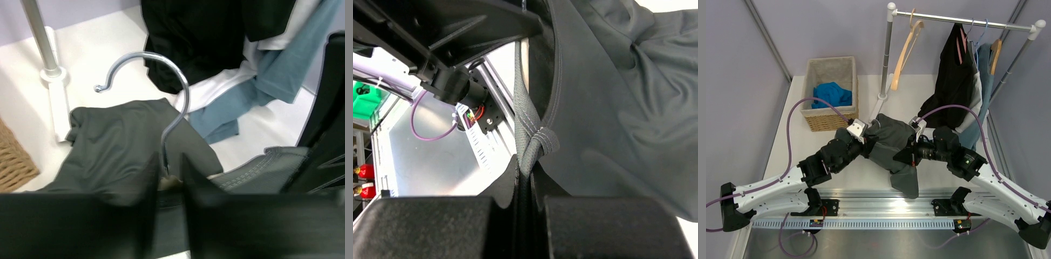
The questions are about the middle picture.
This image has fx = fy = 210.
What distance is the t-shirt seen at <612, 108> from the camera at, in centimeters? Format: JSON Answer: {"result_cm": 33.7}
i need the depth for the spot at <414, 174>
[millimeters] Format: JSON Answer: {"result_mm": 632}
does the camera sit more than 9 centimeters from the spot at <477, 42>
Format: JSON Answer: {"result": true}
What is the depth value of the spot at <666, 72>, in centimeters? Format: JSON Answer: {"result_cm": 32.7}
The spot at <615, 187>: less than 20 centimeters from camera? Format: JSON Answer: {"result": false}
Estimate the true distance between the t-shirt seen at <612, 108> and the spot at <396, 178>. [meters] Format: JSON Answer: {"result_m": 0.692}
